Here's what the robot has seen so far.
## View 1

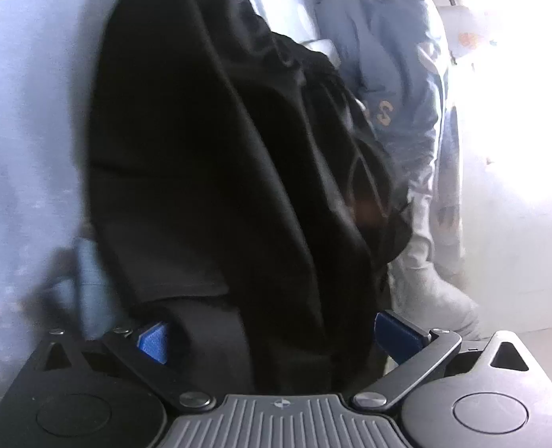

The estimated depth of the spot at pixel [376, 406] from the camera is five centimetres.
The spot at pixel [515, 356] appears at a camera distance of six centimetres.
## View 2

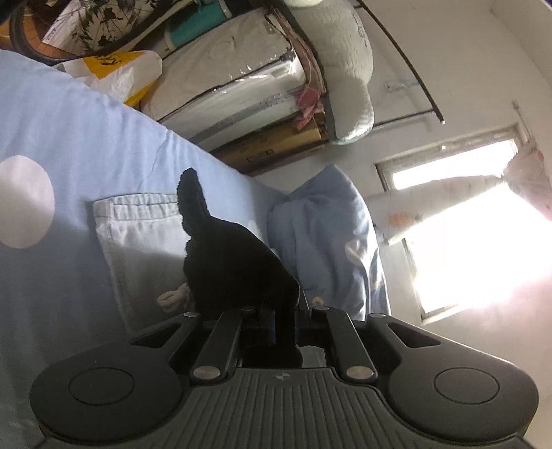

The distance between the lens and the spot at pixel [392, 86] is one hundred twenty centimetres.
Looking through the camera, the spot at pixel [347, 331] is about eight centimetres away.
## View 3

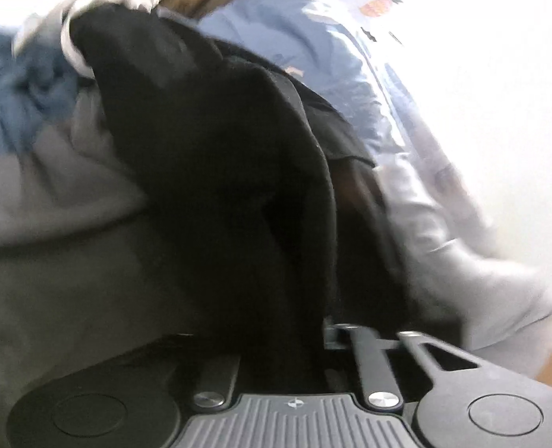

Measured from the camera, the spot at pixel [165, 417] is five centimetres away.
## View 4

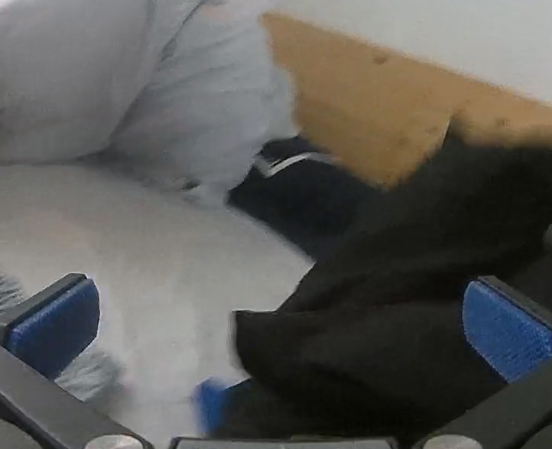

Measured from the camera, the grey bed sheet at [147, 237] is seventy-three centimetres away.
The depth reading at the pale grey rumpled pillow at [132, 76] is eighty-six centimetres.
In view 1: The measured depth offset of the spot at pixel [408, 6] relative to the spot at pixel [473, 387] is fifty-seven centimetres.
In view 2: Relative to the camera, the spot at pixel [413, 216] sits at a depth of one hundred seventeen centimetres.
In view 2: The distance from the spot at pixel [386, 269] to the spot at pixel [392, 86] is one hundred five centimetres.
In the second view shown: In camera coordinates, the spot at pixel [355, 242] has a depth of eighty-one centimetres.
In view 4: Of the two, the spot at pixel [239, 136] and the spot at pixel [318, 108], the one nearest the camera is the spot at pixel [239, 136].
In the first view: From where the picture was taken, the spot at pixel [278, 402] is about six centimetres away.
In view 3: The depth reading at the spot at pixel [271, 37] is fifty-four centimetres.
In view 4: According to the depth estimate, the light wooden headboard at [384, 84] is one hundred twenty-five centimetres from the camera.
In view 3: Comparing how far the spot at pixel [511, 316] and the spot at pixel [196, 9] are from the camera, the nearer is the spot at pixel [511, 316].
